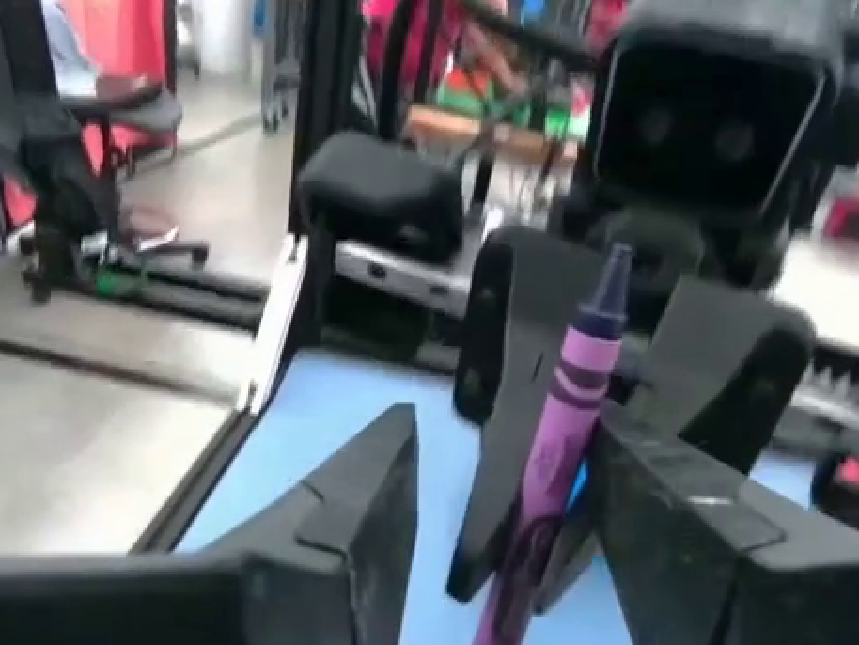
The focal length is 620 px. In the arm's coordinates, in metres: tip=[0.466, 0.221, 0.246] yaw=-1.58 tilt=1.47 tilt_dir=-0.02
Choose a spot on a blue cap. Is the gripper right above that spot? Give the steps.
Blue cap: at (602, 313)
Where the gripper would land: (486, 486)
Error right in the picture ≈ 0.008 m
Error up in the picture ≈ -0.009 m (measured in the arm's xy plane; from this camera angle, the point appears above the landing spot)
Picture right, in the arm's axes = (cos(yaw), sin(yaw)) = (cos(-1.58), sin(-1.58)) = (-0.009, -1.000)
Picture up, in the arm's axes = (-sin(yaw), cos(yaw)) = (1.000, -0.009)
Move = error right × picture right + error up × picture up = 0.008 × (-0.009, -1.000) + (-0.009) × (1.000, -0.009) = (-0.009, -0.008) m
Goal = tip + move = (0.466, 0.221) + (-0.009, -0.008) = (0.457, 0.213) m
Length of the move = √((-0.009)² + (-0.008)²) = 0.012 m
Lined up (within 0.02 m)? 0.012 < 0.02, so yes
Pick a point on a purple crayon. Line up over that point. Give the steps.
Purple crayon: at (577, 393)
Where the gripper would land: (486, 486)
Error right in the picture ≈ 0.007 m
Error up in the picture ≈ -0.012 m (measured in the arm's xy plane; from this camera angle, the point appears above the landing spot)
Picture right, in the arm's axes = (cos(yaw), sin(yaw)) = (cos(-1.58), sin(-1.58)) = (-0.009, -1.000)
Picture up, in the arm's axes = (-sin(yaw), cos(yaw)) = (1.000, -0.009)
Move = error right × picture right + error up × picture up = 0.007 × (-0.009, -1.000) + (-0.012) × (1.000, -0.009) = (-0.012, -0.007) m
Goal = tip + move = (0.466, 0.221) + (-0.012, -0.007) = (0.454, 0.214) m
Length of the move = √((-0.012)² + (-0.007)²) = 0.014 m
Already lined up (within 0.02 m)? 0.014 < 0.02, so yes
